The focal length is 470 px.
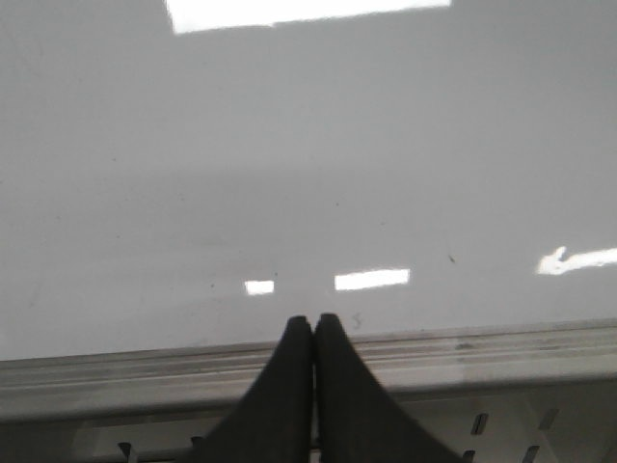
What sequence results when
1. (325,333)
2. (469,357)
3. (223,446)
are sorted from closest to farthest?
(223,446), (325,333), (469,357)

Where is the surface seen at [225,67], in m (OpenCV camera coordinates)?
(-0.032, -0.057, 0.175)

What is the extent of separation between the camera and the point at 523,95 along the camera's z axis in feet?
0.581

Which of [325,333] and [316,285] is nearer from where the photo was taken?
[325,333]

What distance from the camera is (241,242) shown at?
171 mm

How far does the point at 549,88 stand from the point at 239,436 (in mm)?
169

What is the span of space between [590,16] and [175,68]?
0.157 m

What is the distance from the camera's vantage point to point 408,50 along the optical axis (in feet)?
0.581

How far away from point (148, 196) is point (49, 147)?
0.039 metres

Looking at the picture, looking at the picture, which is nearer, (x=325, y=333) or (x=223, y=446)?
(x=223, y=446)

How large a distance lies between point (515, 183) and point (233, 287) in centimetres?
11.0

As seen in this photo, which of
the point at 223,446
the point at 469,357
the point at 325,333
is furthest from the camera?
the point at 469,357

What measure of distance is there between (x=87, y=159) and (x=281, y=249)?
7.7cm

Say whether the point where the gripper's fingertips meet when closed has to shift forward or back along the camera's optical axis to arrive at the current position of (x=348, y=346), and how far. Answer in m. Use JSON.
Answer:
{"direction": "back", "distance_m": 0.023}

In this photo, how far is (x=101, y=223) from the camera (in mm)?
169

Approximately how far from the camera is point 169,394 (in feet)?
0.537

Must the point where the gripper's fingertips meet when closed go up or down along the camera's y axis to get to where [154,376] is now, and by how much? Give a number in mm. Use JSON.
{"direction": "down", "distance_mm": 22}

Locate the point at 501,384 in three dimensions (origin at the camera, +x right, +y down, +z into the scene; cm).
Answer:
(6.6, 5.7, 16.7)

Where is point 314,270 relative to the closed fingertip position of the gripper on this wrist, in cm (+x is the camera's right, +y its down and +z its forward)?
(0.0, -1.4, 5.4)

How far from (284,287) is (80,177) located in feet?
0.273

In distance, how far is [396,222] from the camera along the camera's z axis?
0.173 meters

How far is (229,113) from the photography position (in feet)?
0.570

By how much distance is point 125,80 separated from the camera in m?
0.173

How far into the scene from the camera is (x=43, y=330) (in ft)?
0.547

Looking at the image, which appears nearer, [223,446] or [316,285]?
[223,446]

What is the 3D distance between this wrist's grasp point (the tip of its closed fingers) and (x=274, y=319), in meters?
0.055

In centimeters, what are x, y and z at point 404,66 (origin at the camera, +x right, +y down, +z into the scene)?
(3.4, -5.8, 17.7)
